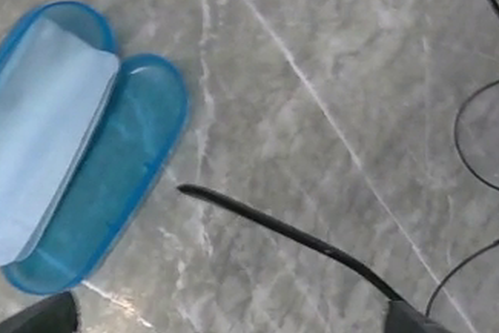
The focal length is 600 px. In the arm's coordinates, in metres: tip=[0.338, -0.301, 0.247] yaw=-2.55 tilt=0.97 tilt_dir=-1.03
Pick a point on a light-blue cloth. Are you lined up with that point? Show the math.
Light-blue cloth: at (2, 180)
Going straight down, the gripper lands at: (221, 302)
Offset right in the picture ≈ -0.130 m
Offset up in the picture ≈ 0.072 m
Picture right, in the arm's axes = (cos(yaw), sin(yaw)) = (cos(-2.55), sin(-2.55)) = (-0.830, -0.558)
Picture up, in the arm's axes = (-sin(yaw), cos(yaw)) = (0.558, -0.830)
Move = offset right × picture right + offset up × picture up = -0.130 × (-0.830, -0.558) + 0.072 × (0.558, -0.830) = (0.148, 0.013) m
New position = tip + move = (0.338, -0.301) + (0.148, 0.013) = (0.486, -0.288) m
Length of the move = √(0.148² + 0.013²) = 0.149 m
Lined up (within 0.02 m)? 0.149 ≥ 0.02, so no
